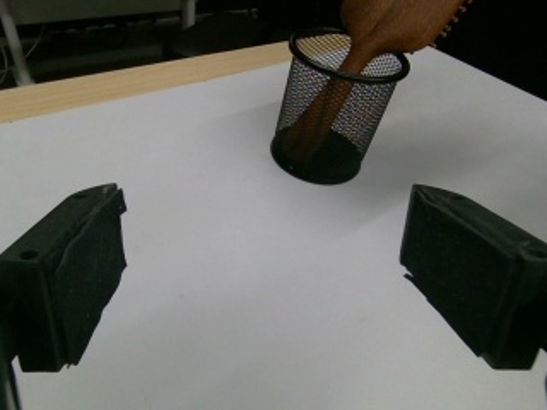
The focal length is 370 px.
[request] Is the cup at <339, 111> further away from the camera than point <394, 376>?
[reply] Yes.
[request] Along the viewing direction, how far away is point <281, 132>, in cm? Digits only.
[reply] 32
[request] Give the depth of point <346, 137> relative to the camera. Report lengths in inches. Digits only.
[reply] 11
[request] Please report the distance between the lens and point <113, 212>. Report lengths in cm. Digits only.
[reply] 9
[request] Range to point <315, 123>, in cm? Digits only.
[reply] 28
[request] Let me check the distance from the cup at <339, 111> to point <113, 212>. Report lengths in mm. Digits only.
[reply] 213
